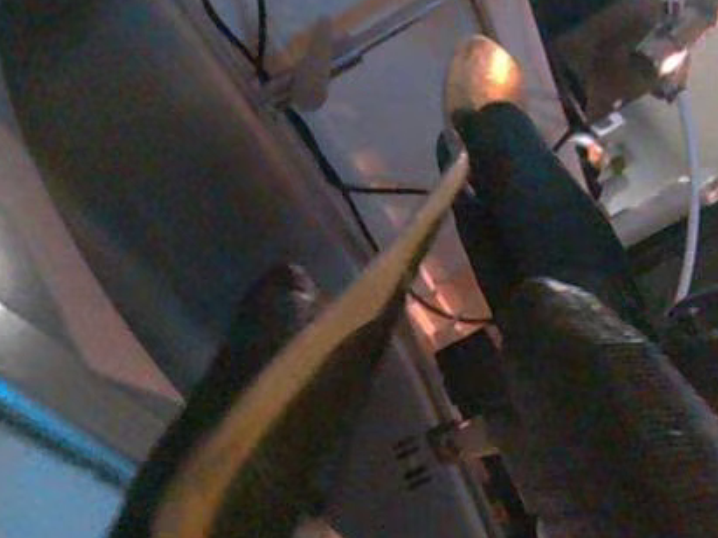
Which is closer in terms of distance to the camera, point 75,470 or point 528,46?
point 75,470

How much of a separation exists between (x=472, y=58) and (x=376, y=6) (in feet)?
1.273

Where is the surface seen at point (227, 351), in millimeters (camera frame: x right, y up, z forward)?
(-15, -9, 78)

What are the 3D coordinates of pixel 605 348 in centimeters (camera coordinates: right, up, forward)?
(2.7, -0.9, 7.8)

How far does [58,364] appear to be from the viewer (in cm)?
13.2

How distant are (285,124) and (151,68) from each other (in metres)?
0.152

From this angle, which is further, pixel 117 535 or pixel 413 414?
pixel 413 414

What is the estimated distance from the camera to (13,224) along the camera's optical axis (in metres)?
0.143

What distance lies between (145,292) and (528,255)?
44.8 centimetres

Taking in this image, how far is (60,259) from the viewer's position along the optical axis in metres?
0.153

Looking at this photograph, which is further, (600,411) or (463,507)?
(463,507)

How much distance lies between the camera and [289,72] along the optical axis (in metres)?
0.540

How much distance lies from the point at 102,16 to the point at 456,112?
311 millimetres

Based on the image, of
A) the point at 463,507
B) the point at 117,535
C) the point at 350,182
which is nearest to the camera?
the point at 117,535

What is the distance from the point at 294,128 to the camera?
638 millimetres

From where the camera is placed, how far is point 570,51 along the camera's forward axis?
65.6 cm

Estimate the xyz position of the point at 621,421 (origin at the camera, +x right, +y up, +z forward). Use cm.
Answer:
(2.5, -1.5, 6.8)

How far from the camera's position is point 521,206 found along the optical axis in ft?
0.620

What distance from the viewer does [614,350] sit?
7.7 cm

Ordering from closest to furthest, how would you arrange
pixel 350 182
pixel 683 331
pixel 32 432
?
pixel 32 432, pixel 683 331, pixel 350 182

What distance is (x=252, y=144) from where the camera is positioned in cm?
54.4

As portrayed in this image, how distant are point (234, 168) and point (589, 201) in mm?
394

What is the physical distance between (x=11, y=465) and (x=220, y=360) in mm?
61
